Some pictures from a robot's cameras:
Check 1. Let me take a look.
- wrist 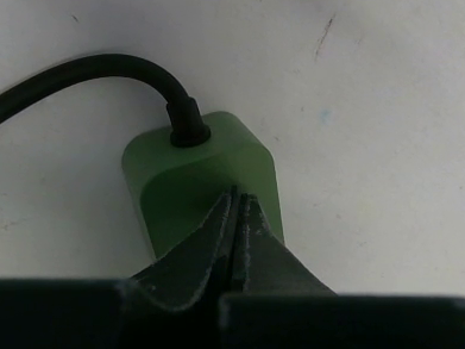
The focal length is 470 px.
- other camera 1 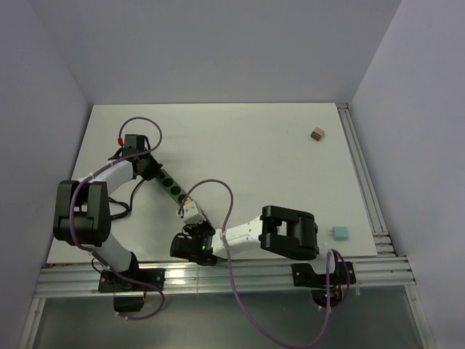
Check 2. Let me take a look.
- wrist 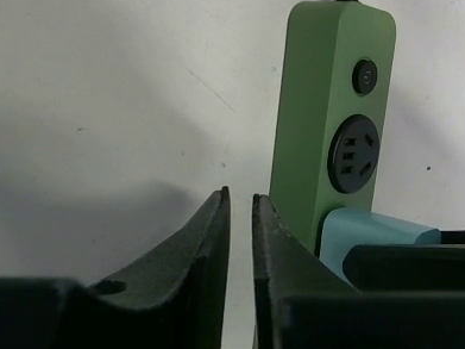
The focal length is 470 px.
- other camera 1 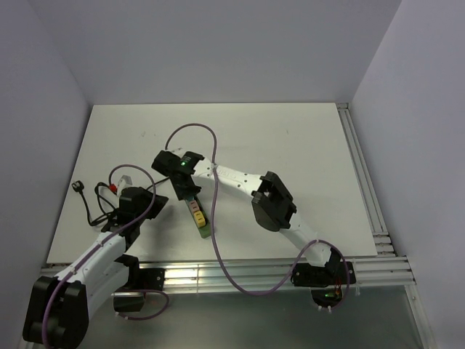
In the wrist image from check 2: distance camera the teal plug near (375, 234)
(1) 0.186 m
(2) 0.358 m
1
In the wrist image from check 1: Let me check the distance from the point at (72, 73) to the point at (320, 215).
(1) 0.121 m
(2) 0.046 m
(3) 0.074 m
1
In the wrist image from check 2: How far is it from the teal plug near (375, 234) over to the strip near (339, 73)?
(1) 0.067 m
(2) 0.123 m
1
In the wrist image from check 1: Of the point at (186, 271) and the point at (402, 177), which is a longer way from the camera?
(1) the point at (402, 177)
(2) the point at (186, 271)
1
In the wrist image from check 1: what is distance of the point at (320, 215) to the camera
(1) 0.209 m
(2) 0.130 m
1
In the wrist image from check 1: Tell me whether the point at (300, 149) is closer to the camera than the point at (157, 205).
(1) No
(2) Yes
1
